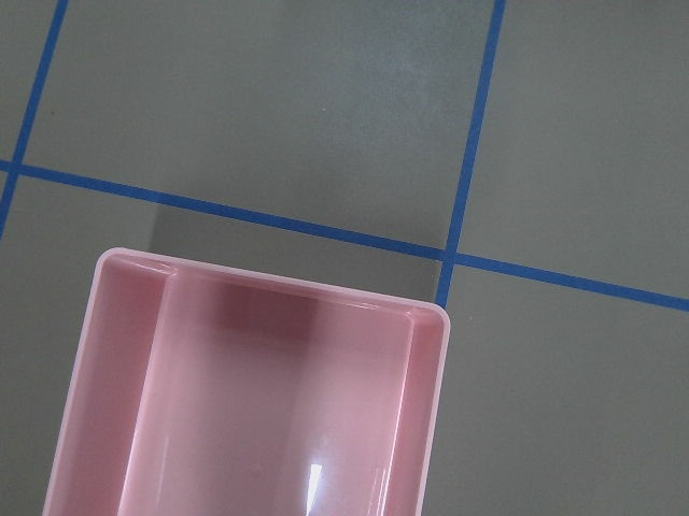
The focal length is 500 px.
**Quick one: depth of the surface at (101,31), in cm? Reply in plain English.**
The distance from the camera to the surface at (101,31) is 46.8 centimeters.

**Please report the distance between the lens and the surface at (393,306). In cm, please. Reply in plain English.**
The surface at (393,306) has a depth from the camera of 39.1 centimeters.

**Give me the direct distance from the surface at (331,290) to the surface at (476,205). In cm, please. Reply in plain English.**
In the real scene, the surface at (331,290) and the surface at (476,205) are separated by 18.0 centimeters, point to point.

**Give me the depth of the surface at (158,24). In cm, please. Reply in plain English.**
As far as I can tell, the surface at (158,24) is 46.7 centimeters from the camera.

